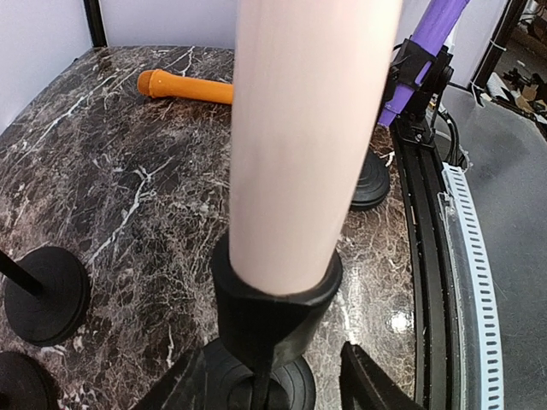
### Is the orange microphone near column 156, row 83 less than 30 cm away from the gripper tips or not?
no

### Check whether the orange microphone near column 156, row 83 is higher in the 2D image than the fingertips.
yes

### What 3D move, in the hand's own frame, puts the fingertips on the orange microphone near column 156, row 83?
17.9 cm left / 9.6 cm up / 39.5 cm forward

